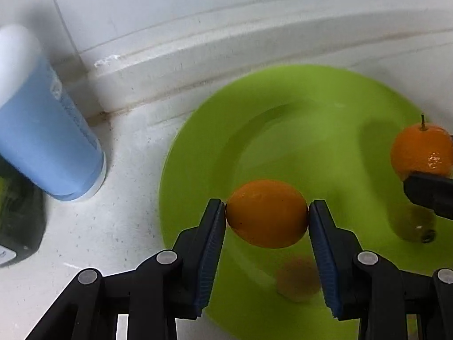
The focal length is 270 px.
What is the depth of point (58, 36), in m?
0.150
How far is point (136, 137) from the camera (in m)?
0.206
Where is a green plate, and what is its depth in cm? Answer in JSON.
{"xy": [320, 129], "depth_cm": 21.0}
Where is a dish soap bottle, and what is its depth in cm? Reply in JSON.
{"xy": [39, 139], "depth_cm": 10.9}
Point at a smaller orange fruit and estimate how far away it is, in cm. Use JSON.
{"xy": [265, 211], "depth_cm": 10.8}
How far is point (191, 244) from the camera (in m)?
0.084
